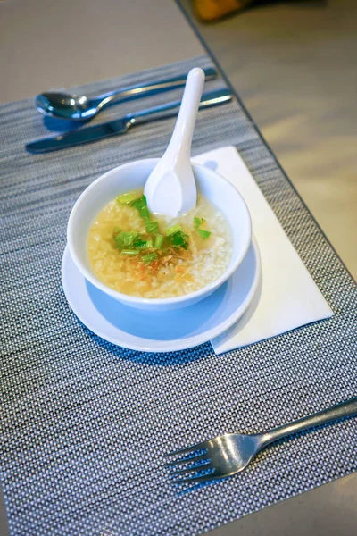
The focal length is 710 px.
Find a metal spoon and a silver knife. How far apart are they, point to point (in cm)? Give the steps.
Metal spoon: at (98, 102), depth ≈ 68.2 cm
Silver knife: at (122, 123), depth ≈ 66.8 cm
Gap in the image plane ≈ 3.4 cm
Depth gap = 68.2 − 66.8 = 1.4 cm
Straight-line distance = √(gap in the image plane² + depth gap²) = √(3.4² + 1.4²) = 3.7 cm
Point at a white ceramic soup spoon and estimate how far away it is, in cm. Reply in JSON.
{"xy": [176, 159], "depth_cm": 53.2}
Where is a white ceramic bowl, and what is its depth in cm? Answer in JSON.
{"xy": [136, 181], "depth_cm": 55.6}
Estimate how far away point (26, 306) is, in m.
0.543
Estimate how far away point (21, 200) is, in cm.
61.6
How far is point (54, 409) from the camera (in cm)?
49.0
